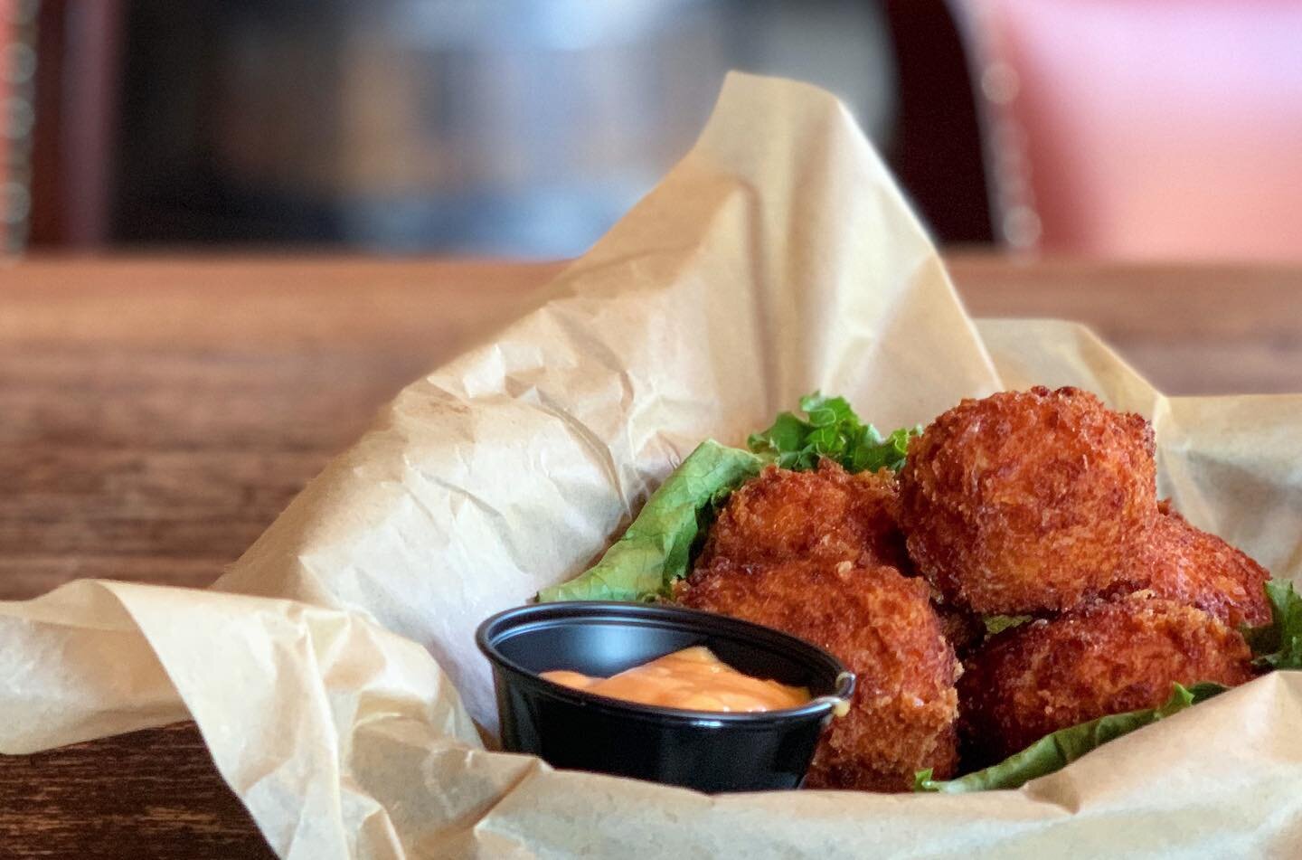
Input: is the black plastic sauce cup at (650, 724) closer than 0.52 m to the camera
Reply YES or NO.
Output: YES.
Input: From where this photo was taken, how far away is the green lettuce leaf at (1065, 745) in meters? Roughly is fine. Number only.
Output: 0.40
Input: Report the depth value at the golden brown fritter at (1089, 670). (in meters) Roughly is fine. Number only.
Output: 0.42
